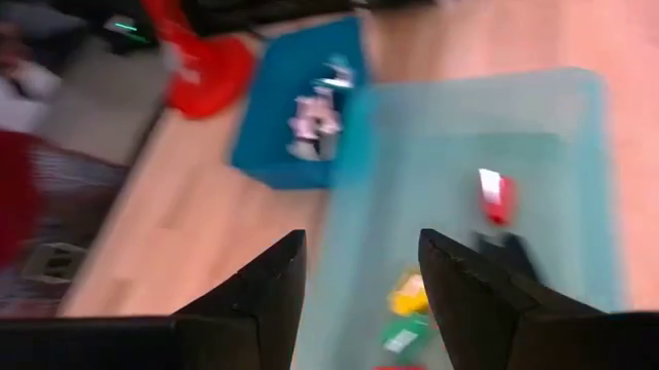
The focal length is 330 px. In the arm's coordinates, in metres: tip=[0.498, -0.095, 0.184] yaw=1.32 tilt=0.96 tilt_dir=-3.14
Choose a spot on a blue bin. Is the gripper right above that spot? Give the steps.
Blue bin: at (299, 51)
Where the gripper would land: (429, 329)
Gap right in the image: about -0.107 m
Gap up in the image: about 0.322 m
Image right, in the arm's axes = (cos(yaw), sin(yaw)) = (cos(1.32), sin(1.32)) = (0.248, 0.969)
Image up, in the arm's axes = (-sin(yaw), cos(yaw)) = (-0.969, 0.248)
Move = gap right * image right + gap up * image up = -0.107 * (0.248, 0.969) + 0.322 * (-0.969, 0.248) = (-0.339, -0.024) m
Target = tip + move = (0.498, -0.095) + (-0.339, -0.024) = (0.159, -0.119) m
Length of the move = sqrt((-0.339)^2 + (-0.024)^2) = 0.340 m
Lined up (within 0.02 m)? 0.340 >= 0.02, so no
